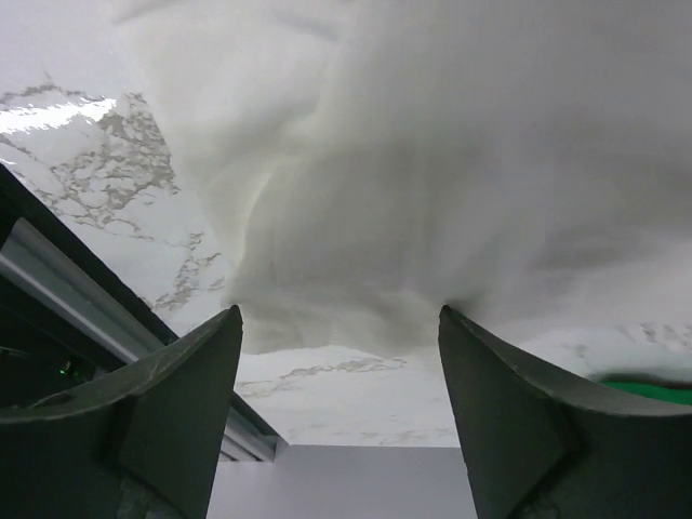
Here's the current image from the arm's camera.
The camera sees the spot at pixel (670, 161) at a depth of 11.0 centimetres.
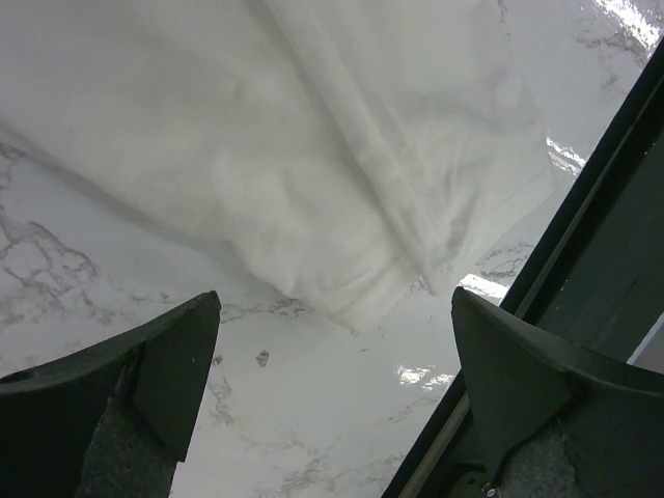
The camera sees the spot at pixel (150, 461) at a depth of 9.5 centimetres.
